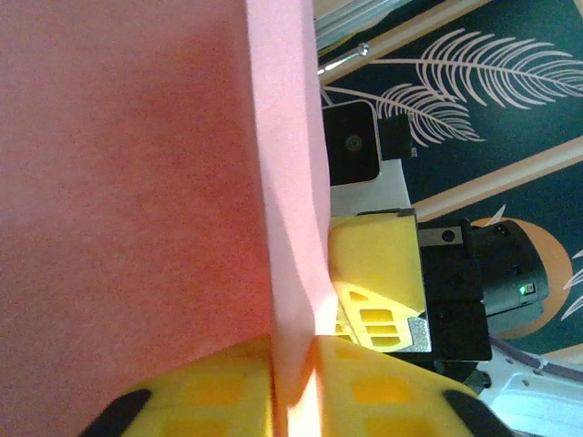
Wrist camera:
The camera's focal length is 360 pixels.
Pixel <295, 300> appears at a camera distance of 3 inches.
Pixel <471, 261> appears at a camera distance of 7 inches.
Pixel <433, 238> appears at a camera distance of 7 inches.
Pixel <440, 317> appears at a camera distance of 6 inches.
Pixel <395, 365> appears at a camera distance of 3 inches.
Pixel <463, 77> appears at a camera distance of 28 inches.
